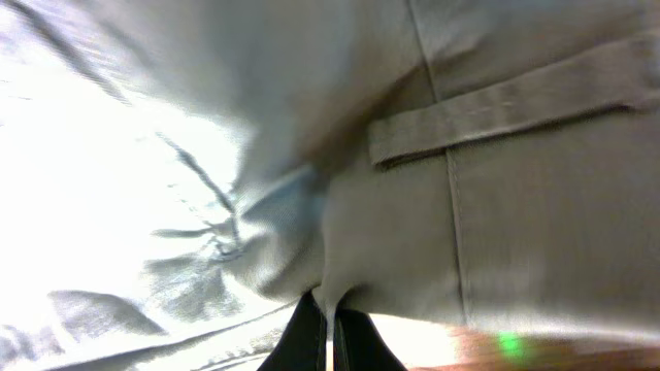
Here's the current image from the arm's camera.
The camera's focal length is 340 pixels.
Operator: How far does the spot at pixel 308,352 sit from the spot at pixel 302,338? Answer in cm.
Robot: The straight-line distance between the spot at pixel 302,338 and the spot at pixel 308,352 is 0.4 centimetres.
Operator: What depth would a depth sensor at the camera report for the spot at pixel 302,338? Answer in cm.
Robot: The spot at pixel 302,338 is at a depth of 6.4 centimetres.
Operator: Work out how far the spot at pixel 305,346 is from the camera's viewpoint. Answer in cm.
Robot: The depth at the spot at pixel 305,346 is 6.2 centimetres.
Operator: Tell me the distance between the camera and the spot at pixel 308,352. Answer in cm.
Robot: The spot at pixel 308,352 sits 6.0 centimetres from the camera.
